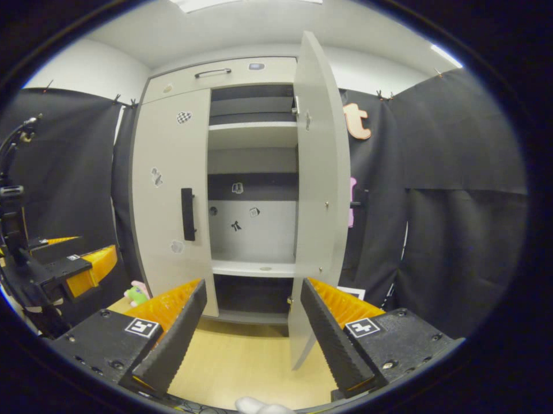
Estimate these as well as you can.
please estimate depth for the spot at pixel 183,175 15.3cm
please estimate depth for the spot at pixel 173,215 15.8cm
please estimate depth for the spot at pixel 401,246 38.2cm
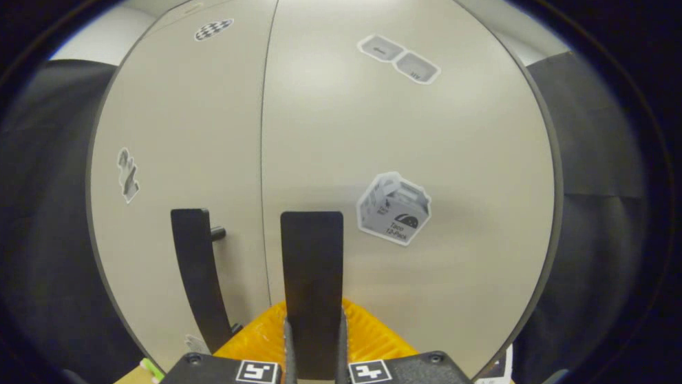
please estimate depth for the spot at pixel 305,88 14.2cm
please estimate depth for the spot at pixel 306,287 10.0cm
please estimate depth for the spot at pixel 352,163 14.1cm
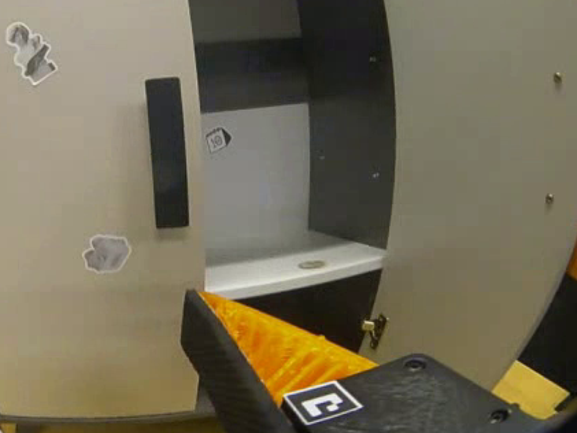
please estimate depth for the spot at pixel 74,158 34.8cm
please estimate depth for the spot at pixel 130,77 34.5cm
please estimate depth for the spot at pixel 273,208 75.1cm
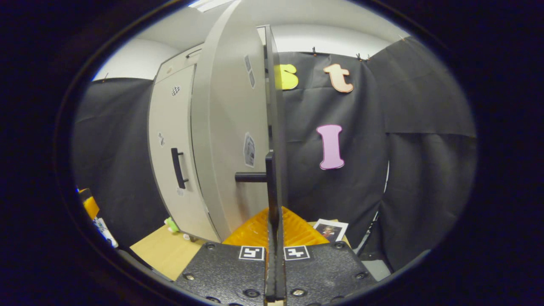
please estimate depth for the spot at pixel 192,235 16.8cm
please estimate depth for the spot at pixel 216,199 12.2cm
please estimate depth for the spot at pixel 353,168 31.0cm
